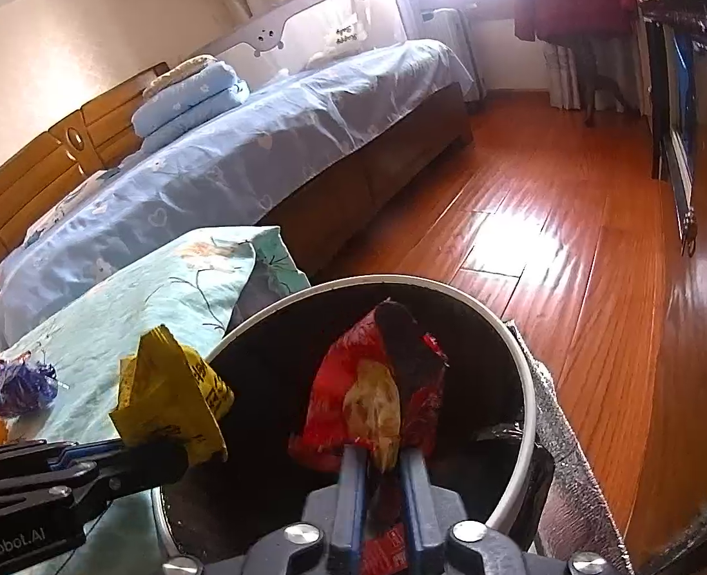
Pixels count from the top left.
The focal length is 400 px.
camera depth of the spot at pixel 620,456 (cm)	48.1
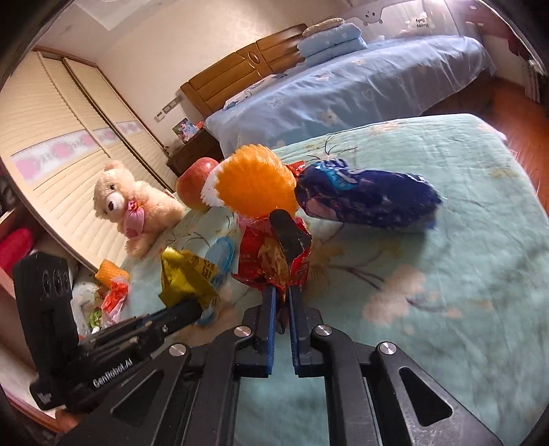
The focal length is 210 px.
camera depth of the spot at pixel 293,310 (cm)	9.4
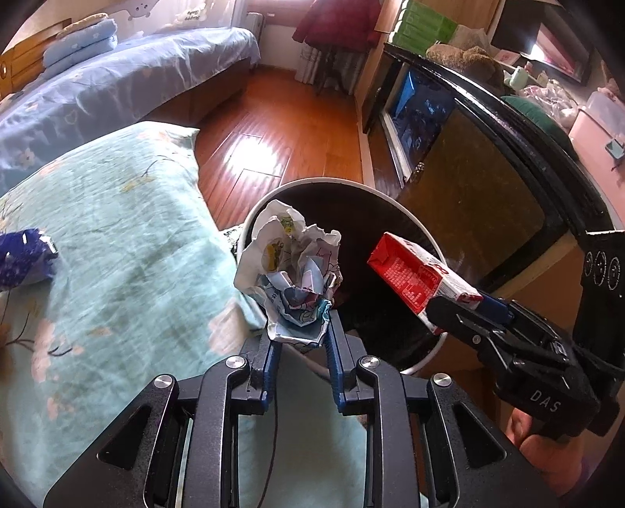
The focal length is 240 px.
camera depth of the spot at pixel 245,228 (cm)	18.3
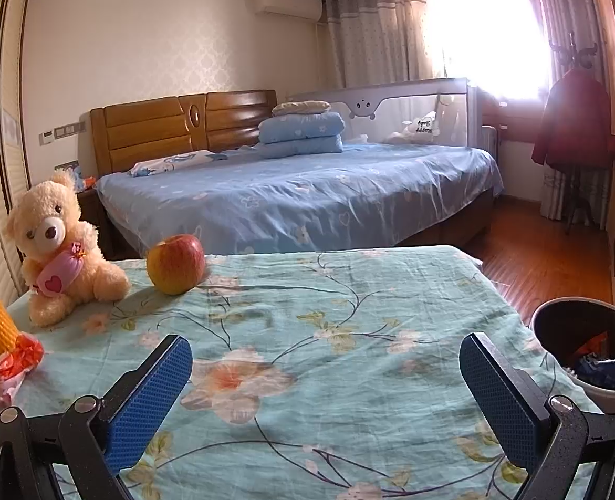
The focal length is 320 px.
camera depth of the spot at pixel 365,267 (cm)	47.0
